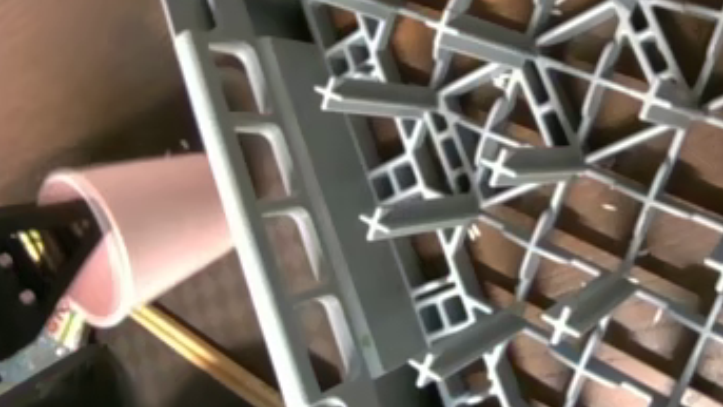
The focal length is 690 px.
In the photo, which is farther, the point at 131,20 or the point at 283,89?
the point at 131,20

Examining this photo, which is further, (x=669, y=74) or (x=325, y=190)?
(x=325, y=190)

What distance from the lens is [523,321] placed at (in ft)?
0.991

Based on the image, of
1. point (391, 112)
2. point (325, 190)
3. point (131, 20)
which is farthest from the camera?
point (131, 20)

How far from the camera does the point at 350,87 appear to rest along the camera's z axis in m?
0.264

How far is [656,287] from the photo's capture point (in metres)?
0.276

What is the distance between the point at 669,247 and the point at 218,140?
18.9 cm

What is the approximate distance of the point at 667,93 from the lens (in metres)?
0.253

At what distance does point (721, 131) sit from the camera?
25.4 centimetres

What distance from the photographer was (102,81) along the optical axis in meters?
0.479

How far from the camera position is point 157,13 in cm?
44.6

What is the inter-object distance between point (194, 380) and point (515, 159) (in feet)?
0.940

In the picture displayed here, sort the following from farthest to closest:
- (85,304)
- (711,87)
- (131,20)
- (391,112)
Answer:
(131,20)
(85,304)
(391,112)
(711,87)

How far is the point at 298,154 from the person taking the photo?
0.310m

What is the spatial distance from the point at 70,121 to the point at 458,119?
0.313m

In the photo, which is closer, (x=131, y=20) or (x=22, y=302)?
(x=22, y=302)

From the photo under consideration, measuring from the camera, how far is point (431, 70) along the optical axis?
0.329 metres

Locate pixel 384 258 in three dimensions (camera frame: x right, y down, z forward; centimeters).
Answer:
(1.2, 2.5, 32.7)

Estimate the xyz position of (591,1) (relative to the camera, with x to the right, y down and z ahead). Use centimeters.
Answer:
(9.8, -8.6, 27.6)

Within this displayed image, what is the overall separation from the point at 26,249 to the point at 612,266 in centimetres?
26.9

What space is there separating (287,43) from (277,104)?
37 millimetres

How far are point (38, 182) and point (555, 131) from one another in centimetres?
39.6

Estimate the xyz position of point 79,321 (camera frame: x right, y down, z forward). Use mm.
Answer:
(-182, 76, 476)
